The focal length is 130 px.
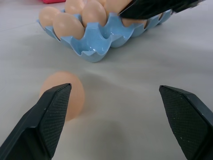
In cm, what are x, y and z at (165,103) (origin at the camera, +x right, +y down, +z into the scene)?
(4.4, 1.7, 9.7)

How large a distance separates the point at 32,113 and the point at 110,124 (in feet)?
0.232

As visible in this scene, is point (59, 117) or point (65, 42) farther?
point (65, 42)

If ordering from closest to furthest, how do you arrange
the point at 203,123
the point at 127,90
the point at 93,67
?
the point at 203,123
the point at 127,90
the point at 93,67

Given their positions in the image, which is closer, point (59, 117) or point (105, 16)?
point (59, 117)

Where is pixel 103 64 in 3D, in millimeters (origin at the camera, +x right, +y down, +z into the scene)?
(-4, -22, 183)

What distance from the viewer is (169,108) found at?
9.0cm

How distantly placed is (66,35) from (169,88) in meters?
0.133

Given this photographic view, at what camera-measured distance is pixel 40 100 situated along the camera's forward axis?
0.070m

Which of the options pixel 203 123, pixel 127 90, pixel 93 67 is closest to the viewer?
pixel 203 123

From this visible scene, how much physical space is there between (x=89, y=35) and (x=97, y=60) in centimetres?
3.4

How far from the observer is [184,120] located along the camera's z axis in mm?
72

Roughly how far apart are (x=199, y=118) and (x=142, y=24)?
0.156 m

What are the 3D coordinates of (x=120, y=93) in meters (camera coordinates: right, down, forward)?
(0.016, 0.014, 0.143)

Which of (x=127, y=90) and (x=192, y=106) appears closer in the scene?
(x=192, y=106)

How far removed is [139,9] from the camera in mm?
145

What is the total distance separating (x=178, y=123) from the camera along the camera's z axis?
3.06 inches

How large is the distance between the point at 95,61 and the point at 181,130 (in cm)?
13.4

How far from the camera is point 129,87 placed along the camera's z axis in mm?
149

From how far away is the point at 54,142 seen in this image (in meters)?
0.070

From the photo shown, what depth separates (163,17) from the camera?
211 mm

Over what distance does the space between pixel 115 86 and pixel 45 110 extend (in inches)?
3.88

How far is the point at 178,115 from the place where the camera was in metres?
0.077
